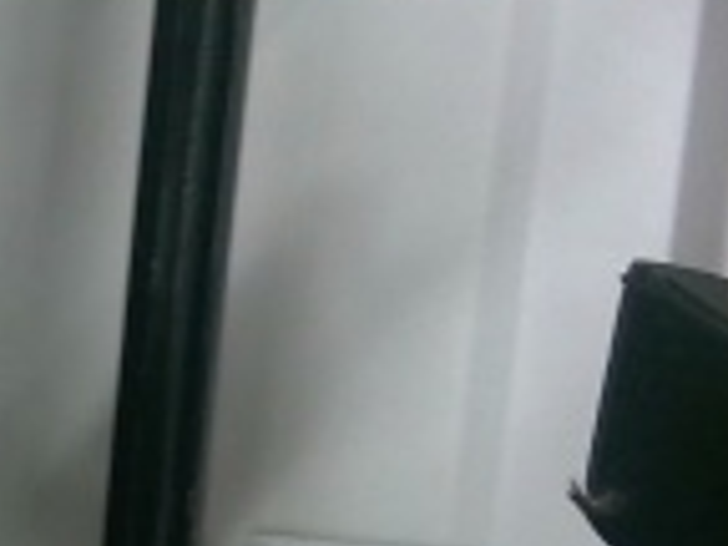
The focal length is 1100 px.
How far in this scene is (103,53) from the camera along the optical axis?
15.4 centimetres

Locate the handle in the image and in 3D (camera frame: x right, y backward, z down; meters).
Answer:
[174, 265], at (-0.019, -0.109, -0.001)

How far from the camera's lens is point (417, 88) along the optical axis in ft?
0.527

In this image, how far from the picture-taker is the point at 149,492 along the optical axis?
0.111 metres

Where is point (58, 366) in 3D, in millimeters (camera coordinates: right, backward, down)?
(-44, -154, 14)

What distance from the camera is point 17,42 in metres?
0.152

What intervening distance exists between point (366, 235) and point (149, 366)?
57 millimetres

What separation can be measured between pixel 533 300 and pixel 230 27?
71 millimetres

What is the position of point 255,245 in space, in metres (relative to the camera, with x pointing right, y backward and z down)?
(-0.016, -0.157, -0.004)

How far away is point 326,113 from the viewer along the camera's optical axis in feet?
0.519

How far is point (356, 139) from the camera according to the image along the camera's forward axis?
0.522 feet

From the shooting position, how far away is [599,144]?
166 mm

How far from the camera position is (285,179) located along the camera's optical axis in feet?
0.517

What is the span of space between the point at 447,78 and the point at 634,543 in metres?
0.077

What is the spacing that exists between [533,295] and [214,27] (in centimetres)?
7.3
